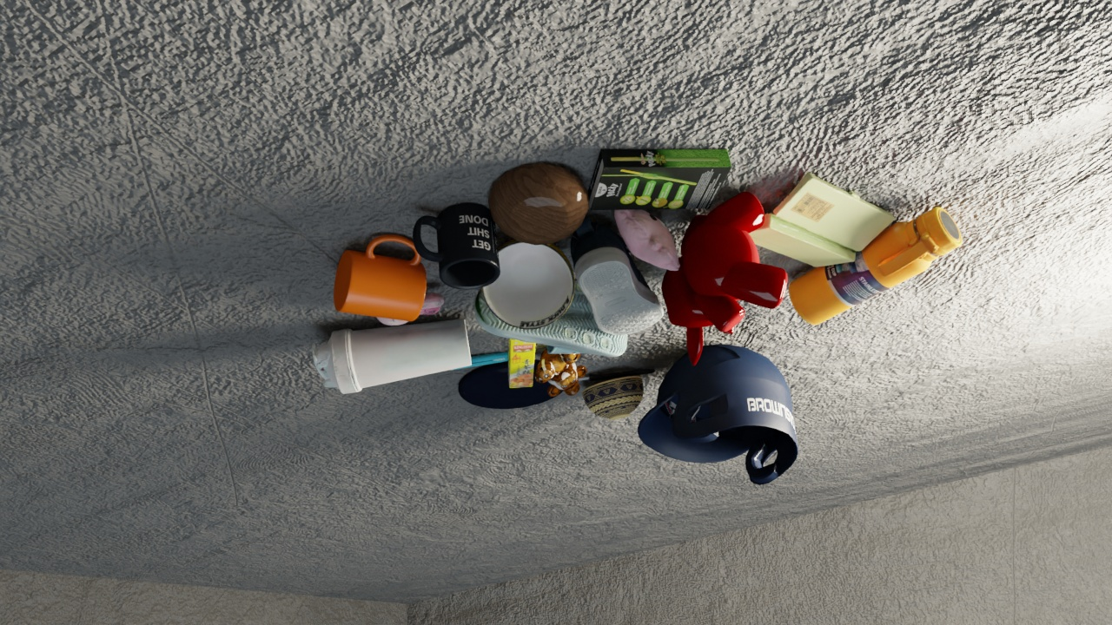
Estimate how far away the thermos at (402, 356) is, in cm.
117.2
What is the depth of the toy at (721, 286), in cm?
101.0
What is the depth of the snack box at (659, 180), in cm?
91.8
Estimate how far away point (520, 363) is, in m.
1.269
